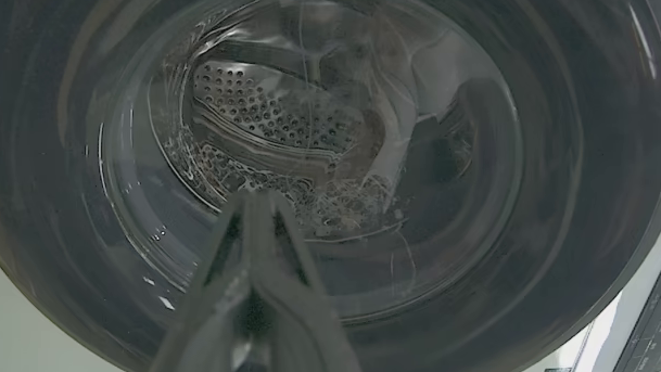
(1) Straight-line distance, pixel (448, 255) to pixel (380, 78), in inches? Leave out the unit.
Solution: 6.0
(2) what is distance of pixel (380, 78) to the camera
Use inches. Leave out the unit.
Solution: 15.2
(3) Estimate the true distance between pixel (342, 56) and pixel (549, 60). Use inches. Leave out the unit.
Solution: 5.1
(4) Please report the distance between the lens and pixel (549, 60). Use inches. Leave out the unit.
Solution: 12.9
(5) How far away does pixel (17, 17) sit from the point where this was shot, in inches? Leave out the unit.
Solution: 12.0
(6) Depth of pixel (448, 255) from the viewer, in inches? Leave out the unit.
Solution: 17.3
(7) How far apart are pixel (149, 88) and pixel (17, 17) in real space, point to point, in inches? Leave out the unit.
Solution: 3.9
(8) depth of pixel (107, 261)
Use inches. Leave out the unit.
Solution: 16.2
